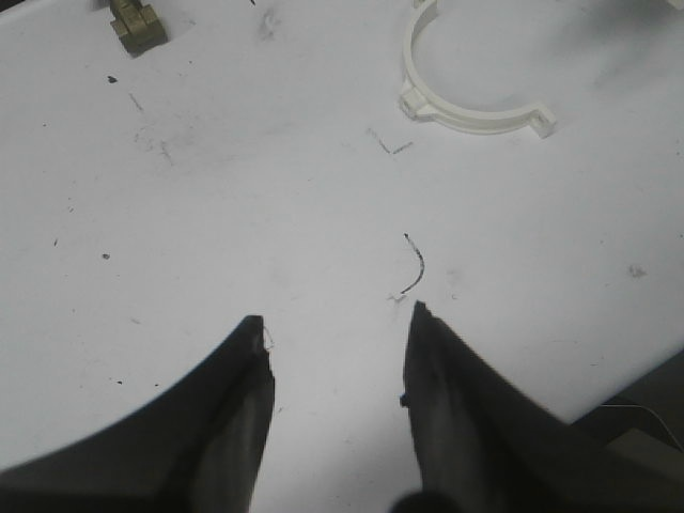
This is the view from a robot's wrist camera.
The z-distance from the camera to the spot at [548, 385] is 31.9 cm.
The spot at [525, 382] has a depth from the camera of 32.0 cm.
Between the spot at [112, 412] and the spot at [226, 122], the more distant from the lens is the spot at [226, 122].
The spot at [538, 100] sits 36.6 cm from the camera.
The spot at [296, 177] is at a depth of 37.4 cm.
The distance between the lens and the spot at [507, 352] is 32.7 cm.
